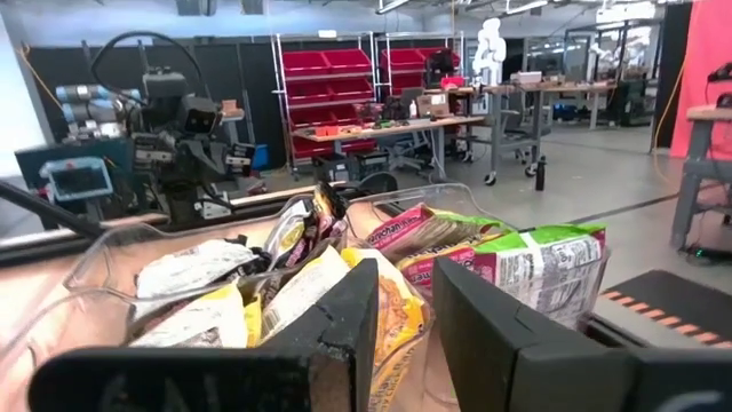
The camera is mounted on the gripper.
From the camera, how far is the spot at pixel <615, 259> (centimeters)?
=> Maybe 218 centimeters.
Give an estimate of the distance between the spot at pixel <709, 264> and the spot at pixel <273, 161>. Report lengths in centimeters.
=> Around 419 centimeters, point to point.
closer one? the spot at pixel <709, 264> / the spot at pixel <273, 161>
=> It looks like the spot at pixel <709, 264> is nearer.
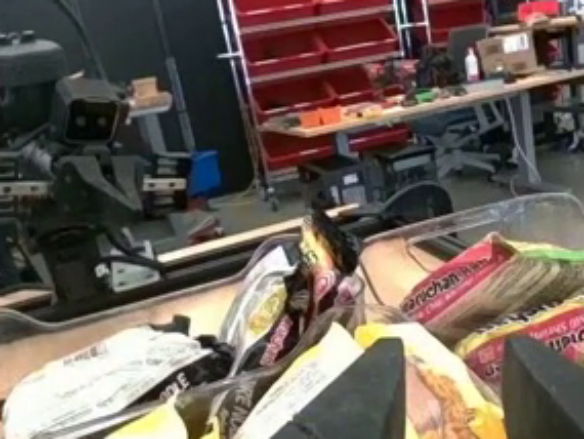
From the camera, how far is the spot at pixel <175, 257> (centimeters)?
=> Maybe 84 centimeters.
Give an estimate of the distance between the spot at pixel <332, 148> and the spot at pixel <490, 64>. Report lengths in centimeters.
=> Around 104 centimeters, point to point.
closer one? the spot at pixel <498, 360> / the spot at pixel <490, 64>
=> It looks like the spot at pixel <498, 360> is nearer.
